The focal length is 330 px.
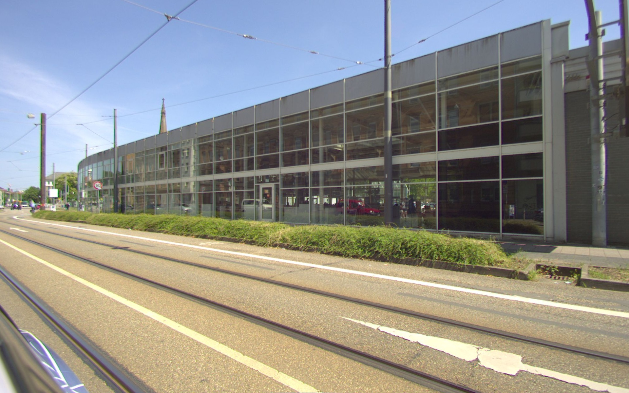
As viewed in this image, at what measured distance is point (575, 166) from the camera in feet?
33.0

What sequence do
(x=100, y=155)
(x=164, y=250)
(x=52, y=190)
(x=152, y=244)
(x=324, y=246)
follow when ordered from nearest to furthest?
(x=324, y=246), (x=164, y=250), (x=152, y=244), (x=100, y=155), (x=52, y=190)

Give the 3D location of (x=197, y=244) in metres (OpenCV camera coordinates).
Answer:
(-4.21, 1.79, 12.29)

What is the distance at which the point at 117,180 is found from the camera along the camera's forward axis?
3378cm

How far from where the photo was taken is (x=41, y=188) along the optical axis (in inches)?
1625

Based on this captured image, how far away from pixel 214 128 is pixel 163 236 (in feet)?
31.7

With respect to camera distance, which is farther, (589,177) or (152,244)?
(152,244)

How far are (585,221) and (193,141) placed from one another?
2432cm

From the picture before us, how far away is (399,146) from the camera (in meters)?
29.0

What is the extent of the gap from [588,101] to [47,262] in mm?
15914

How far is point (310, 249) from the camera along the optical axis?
998 cm

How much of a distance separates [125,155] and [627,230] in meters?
36.0

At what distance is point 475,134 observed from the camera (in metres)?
24.3

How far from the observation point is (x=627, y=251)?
8592mm

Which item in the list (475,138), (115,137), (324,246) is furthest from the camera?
(115,137)

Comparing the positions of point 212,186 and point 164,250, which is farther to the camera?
point 212,186

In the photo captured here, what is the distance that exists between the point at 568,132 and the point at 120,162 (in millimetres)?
35507

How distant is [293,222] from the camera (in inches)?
738

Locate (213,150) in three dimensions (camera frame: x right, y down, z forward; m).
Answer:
(-8.12, -3.71, 27.48)

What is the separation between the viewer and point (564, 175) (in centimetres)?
1011

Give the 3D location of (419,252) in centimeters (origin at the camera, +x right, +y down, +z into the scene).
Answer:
(267, 135, 791)

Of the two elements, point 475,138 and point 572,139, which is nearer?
point 572,139

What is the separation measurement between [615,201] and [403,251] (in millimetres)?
6758
